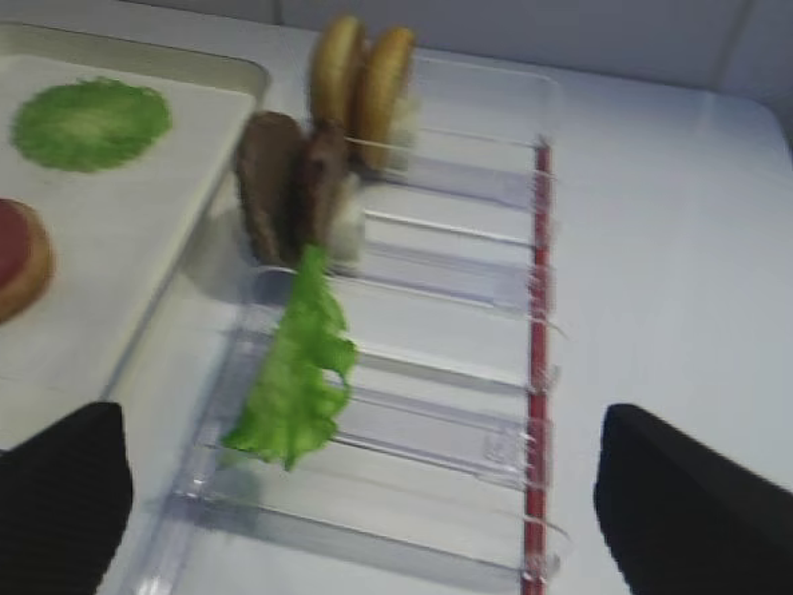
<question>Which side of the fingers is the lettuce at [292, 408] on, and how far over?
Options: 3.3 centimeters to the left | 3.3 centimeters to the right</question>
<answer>3.3 centimeters to the left</answer>
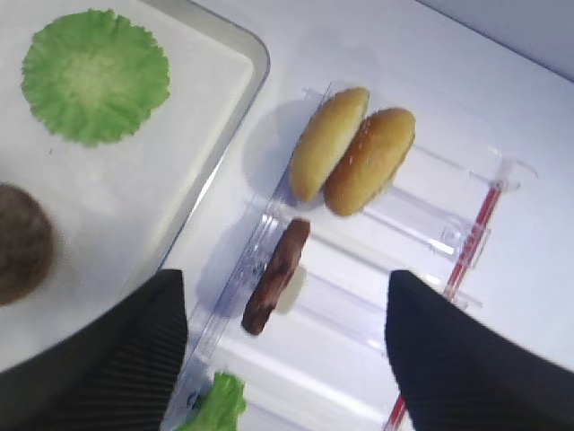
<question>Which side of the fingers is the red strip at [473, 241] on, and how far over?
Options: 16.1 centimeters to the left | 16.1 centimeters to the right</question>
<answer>16.1 centimeters to the right</answer>
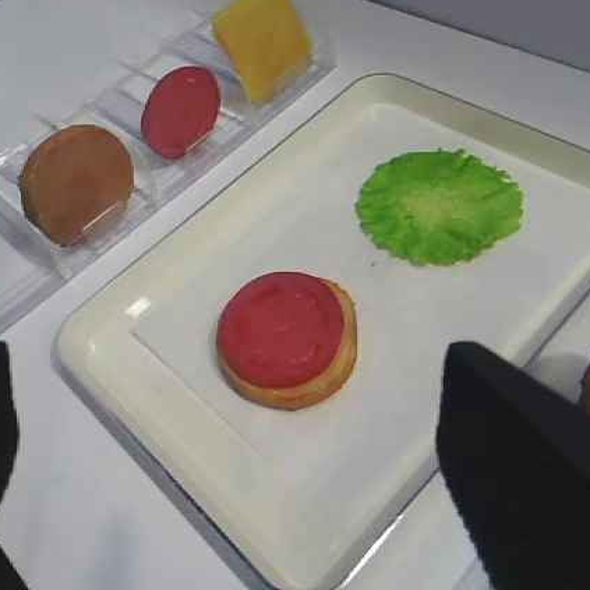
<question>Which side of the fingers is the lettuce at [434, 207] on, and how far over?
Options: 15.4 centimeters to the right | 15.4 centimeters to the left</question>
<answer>15.4 centimeters to the right</answer>
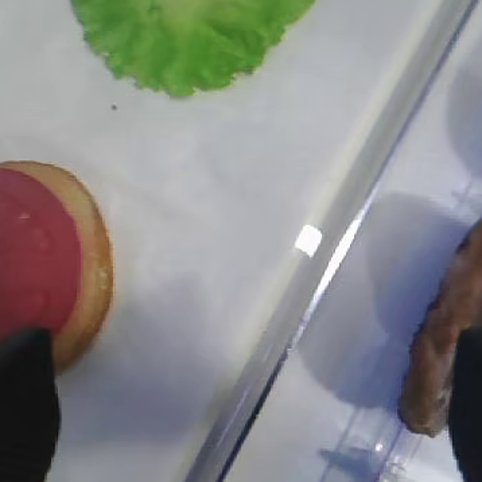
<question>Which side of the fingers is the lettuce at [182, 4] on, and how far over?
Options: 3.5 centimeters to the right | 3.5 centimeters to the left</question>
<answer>3.5 centimeters to the left</answer>
